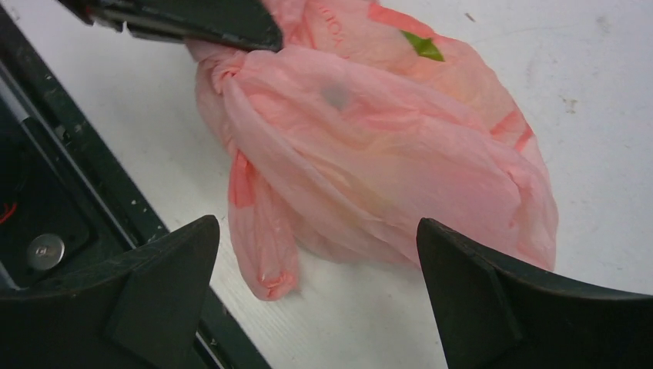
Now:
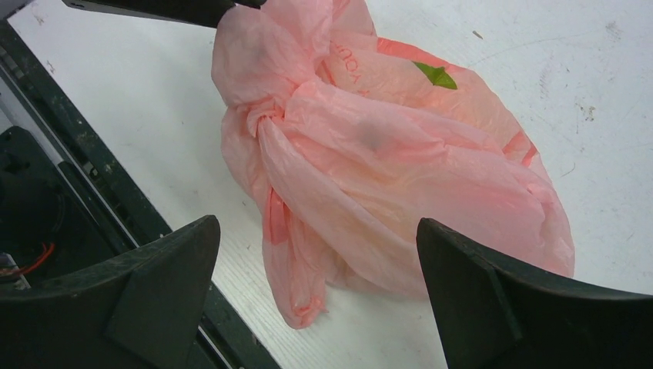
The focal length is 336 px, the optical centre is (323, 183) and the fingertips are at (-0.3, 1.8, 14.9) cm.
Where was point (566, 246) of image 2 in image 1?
[547, 236]
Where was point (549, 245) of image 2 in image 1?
[524, 232]
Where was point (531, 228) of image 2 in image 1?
[502, 212]
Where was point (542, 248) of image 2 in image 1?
[512, 234]
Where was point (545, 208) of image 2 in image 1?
[523, 193]
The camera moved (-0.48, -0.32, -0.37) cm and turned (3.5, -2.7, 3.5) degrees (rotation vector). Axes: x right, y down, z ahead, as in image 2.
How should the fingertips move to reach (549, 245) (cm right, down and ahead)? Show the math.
In image 1: (524, 232)
Lens distortion: small
Corrected for the turn = (524, 232) rotated by (-3.5, 2.7, -3.5) degrees = (552, 242)
Disparity in x = 552 - 549 = 3 px, too small to triangulate
Depth by eye: about 21.6 cm
Right of the camera: about 14.7 cm
Down from the camera: about 4.0 cm
From the fingertips = (right, down, depth) - fingertips = (14.7, 4.0, 21.6) - (-0.3, 1.8, 14.9) = (15.0, 2.2, 6.7) cm
If I closed now, would that point be between the fingertips? no
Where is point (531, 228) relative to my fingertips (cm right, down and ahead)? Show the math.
In image 1: (502, 212)
Lens distortion: small
Corrected for the turn = (502, 212) rotated by (-3.5, 2.7, -3.5) degrees = (526, 222)
Disparity in y = 222 - 228 = -6 px, too small to triangulate
Depth by eye: about 20.2 cm
Right of the camera: about 12.7 cm
Down from the camera: about 2.7 cm
From the fingertips = (right, down, depth) - fingertips = (12.7, 2.7, 20.2) - (-0.3, 1.8, 14.9) = (13.0, 0.9, 5.3) cm
If I closed now, would that point be between the fingertips? no
